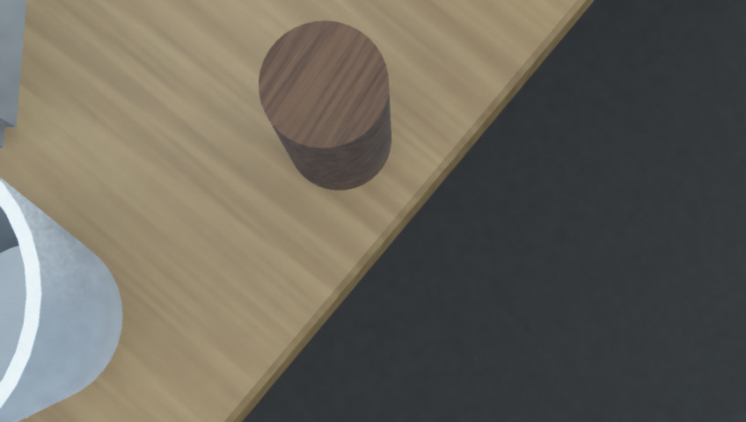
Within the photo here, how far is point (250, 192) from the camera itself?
1.087 feet

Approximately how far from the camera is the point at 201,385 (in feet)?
1.062

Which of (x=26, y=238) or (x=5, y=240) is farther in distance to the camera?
(x=5, y=240)

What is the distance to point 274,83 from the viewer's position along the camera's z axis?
10.47 inches

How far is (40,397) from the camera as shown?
254 millimetres

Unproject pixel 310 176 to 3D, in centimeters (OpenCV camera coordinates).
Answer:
(-1.8, -1.0, 31.6)

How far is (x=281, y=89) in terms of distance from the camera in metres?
0.266

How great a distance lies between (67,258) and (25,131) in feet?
0.310

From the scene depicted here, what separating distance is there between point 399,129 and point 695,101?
2.893 feet

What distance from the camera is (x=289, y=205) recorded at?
33.0 centimetres

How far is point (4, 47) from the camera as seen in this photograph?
0.324 meters

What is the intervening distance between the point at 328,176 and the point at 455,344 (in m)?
0.830

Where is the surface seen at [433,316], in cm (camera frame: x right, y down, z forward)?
(6.3, 10.9, 112.1)

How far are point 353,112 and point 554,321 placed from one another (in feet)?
2.902

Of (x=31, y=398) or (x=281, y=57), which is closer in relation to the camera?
(x=31, y=398)

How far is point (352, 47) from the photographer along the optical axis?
0.267 m

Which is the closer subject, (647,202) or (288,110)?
(288,110)
